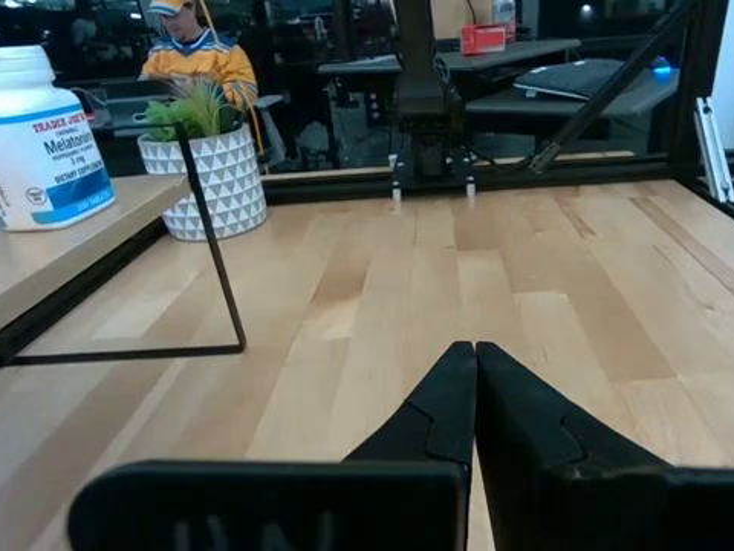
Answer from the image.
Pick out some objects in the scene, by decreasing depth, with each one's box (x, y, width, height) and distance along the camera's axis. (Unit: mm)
- red box: [460, 24, 48, 31]; 1166 mm
- white geometric plant pot: [138, 124, 130, 118]; 604 mm
- green potted plant: [138, 80, 128, 160]; 584 mm

